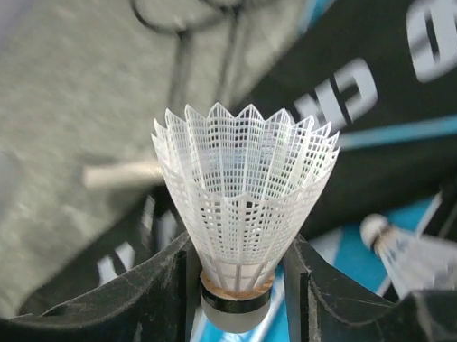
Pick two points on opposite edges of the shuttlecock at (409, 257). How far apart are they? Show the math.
Physical span ~ 4.7 cm
Endpoints: (396, 292), (418, 234)
Apparent span = sqrt((418 - 396)**2 + (292 - 234)**2) = 62 px
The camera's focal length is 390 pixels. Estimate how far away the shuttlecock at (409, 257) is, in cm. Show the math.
Distance from the camera = focal length * physical span / apparent span = 390 * 4.7 / 62 = 29.6 cm
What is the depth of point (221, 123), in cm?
13.2
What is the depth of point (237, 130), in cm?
13.0
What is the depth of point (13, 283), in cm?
47.8
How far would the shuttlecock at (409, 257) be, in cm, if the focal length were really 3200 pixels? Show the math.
Distance from the camera = focal length * physical span / apparent span = 3200 * 4.7 / 62 = 242.6 cm
